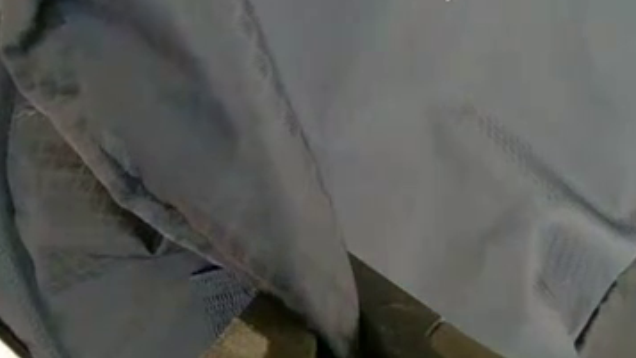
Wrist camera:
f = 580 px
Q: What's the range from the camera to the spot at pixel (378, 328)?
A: About 7.3 centimetres from the camera.
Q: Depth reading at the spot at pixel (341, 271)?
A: Looks like 8.2 centimetres.
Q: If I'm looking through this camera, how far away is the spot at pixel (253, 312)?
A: It's about 7.6 centimetres away.
